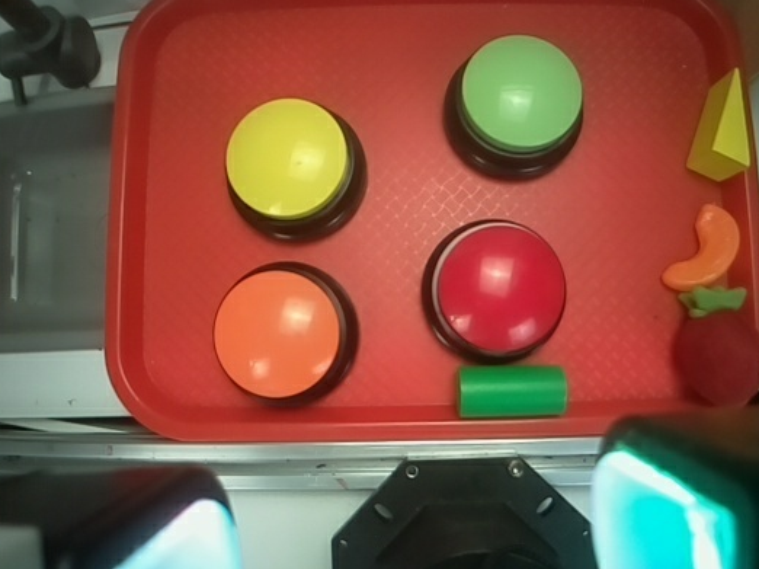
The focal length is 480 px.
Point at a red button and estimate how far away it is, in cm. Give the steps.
Pixel: (498, 284)
Opposite edges: (498, 221), (498, 361)
Span in pixels = 361 - 221 = 140 px
Physical span ~ 7.9 cm
Distance = focal length * physical span / span in pixels = 480 * 7.9 / 140 = 27.1 cm
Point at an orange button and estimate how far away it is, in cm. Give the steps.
Pixel: (278, 331)
Opposite edges: (277, 271), (277, 398)
Span in pixels = 398 - 271 = 127 px
Physical span ~ 7.0 cm
Distance = focal length * physical span / span in pixels = 480 * 7.0 / 127 = 26.5 cm
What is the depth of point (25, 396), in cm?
28.9
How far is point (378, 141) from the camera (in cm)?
30.2
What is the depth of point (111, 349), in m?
0.279
